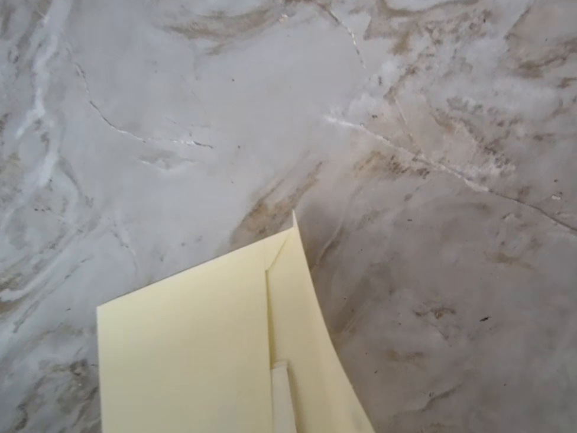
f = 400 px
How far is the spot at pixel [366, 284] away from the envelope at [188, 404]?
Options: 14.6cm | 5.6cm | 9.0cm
9.0cm
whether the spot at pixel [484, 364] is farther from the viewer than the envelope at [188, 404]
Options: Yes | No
No
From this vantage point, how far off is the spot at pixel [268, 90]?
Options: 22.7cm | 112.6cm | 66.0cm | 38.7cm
22.7cm
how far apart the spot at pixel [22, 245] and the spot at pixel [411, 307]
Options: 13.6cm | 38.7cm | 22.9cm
22.9cm
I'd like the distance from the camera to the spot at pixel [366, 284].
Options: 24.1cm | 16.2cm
16.2cm
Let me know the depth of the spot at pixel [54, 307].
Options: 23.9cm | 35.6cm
23.9cm
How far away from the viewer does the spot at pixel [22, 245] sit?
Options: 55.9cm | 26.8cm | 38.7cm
26.8cm
